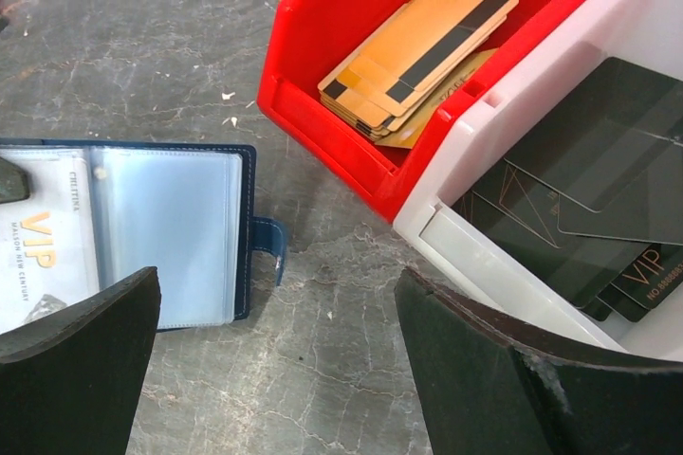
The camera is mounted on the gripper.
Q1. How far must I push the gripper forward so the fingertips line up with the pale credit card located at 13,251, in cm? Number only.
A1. 2.7

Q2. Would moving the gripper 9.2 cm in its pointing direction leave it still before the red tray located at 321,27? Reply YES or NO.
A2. YES.

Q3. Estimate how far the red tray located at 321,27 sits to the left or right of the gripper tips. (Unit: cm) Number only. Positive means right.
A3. 2.5

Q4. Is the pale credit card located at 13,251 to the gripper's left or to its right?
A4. left

